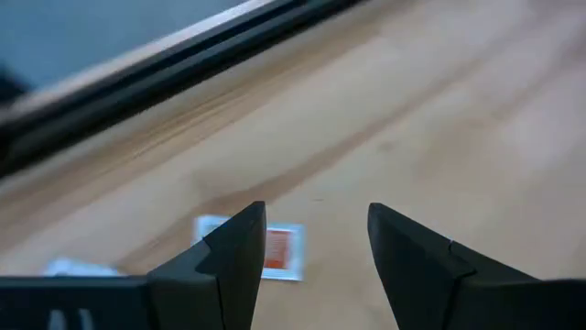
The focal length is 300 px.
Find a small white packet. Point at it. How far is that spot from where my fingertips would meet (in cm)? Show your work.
Where the fingertips would meet: at (322, 219), depth ≈ 11.0 cm
Small white packet: at (64, 267), depth ≈ 15.7 cm
Ahead = object depth - fingertip depth = 15.7 - 11.0 = 4.7 cm
Right of the fingertips ≈ -13.4 cm
Down from the fingertips ≈ 3.4 cm
Straight-line distance = sqrt(ahead^2 + right^2 + down^2) = sqrt(4.7^2 + (-13.4)^2 + 3.4^2) = 14.6 cm
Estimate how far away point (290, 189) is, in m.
0.187
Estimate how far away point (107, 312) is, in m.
0.035
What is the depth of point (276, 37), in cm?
21.2
